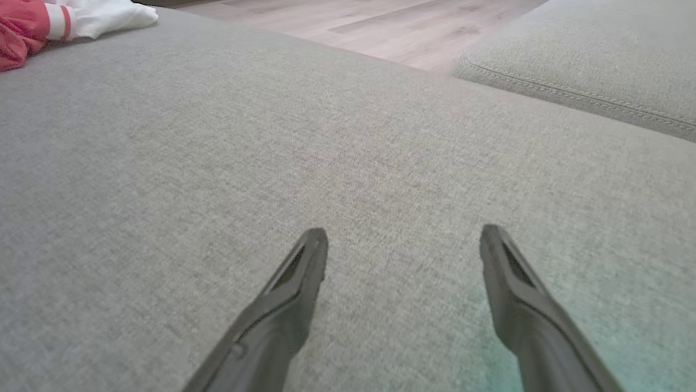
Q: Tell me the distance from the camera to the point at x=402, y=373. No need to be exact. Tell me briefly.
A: Roughly 9 cm from the viewpoint.
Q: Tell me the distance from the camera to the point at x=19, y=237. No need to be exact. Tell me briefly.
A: Roughly 14 cm from the viewpoint.
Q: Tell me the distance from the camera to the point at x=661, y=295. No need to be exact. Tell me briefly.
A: Roughly 10 cm from the viewpoint.
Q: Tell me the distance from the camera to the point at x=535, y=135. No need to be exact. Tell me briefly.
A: Roughly 19 cm from the viewpoint.
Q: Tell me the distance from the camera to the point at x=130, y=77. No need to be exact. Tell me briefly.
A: Roughly 25 cm from the viewpoint.
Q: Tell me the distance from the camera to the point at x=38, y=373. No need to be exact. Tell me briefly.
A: Roughly 10 cm from the viewpoint.
